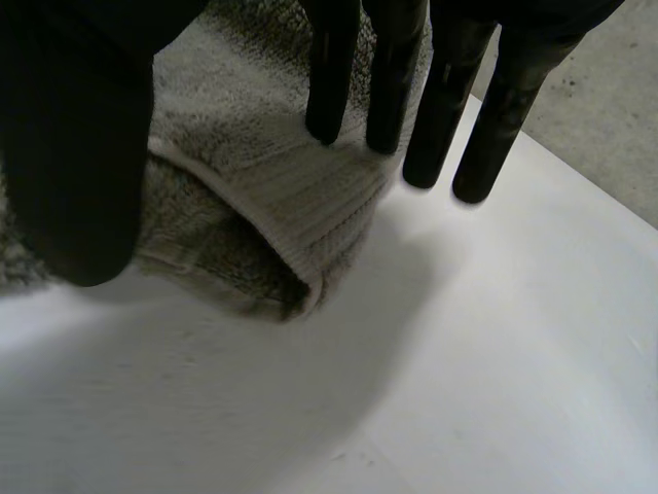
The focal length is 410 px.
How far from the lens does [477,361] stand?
5.86 inches

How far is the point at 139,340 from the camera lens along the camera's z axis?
0.100 metres

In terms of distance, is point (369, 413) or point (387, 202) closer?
point (369, 413)

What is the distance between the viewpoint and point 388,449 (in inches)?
4.21

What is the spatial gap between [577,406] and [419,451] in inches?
3.36

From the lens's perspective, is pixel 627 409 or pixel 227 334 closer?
pixel 227 334

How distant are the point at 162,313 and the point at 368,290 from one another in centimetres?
7.2

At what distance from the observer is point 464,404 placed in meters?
0.130

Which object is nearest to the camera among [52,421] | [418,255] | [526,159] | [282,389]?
[52,421]

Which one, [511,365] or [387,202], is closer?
[511,365]

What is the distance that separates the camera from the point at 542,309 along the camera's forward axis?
7.81 inches

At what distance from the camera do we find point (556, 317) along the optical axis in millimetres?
200

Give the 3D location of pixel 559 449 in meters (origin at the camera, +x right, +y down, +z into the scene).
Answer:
(0.079, 0.069, 0.135)

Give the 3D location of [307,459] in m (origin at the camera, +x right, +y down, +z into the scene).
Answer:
(-0.004, 0.052, 0.098)

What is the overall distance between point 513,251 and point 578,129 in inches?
15.21

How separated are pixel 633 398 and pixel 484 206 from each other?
131mm

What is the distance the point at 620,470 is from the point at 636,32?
20.28 inches

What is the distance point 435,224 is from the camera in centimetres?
21.1

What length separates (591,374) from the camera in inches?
6.96

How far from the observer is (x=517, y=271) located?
21.7 centimetres

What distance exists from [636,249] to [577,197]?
7.1 cm

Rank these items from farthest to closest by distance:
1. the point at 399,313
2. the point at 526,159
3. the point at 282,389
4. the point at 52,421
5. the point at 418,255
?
the point at 526,159
the point at 418,255
the point at 399,313
the point at 282,389
the point at 52,421

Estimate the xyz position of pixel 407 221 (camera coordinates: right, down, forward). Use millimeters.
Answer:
(41, -11, 200)
